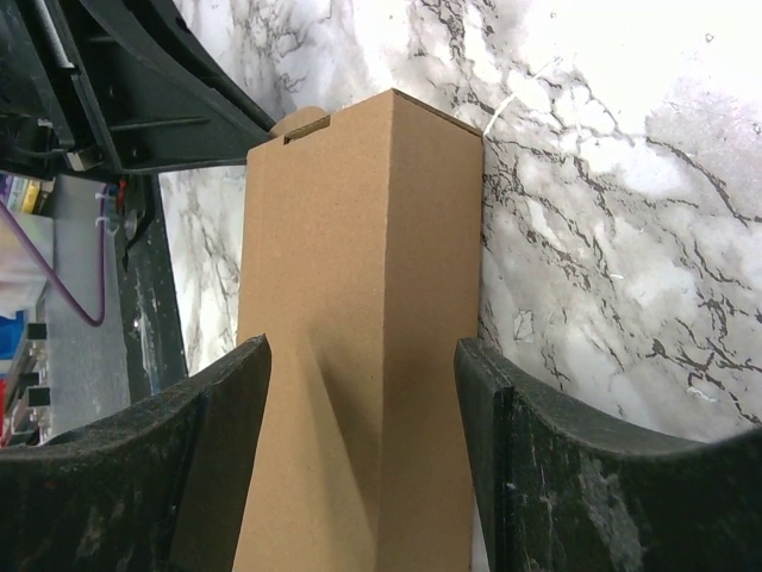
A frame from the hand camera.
Moving straight along its axis, the tool tip reaches the level of the box at [363, 229] after 2.7cm.
I need to move sideways to line up with the box at [363, 229], and the move is 0.1cm to the right.
